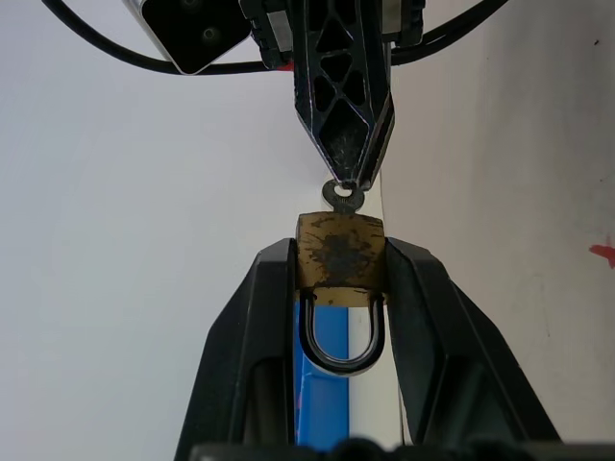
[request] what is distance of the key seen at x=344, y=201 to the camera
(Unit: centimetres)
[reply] It's about 10 centimetres away.
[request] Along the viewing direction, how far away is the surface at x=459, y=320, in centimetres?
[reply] Approximately 7 centimetres.
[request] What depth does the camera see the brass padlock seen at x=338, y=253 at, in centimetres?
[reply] 9 centimetres.
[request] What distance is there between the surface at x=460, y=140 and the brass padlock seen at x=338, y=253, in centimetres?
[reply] Just about 19 centimetres.
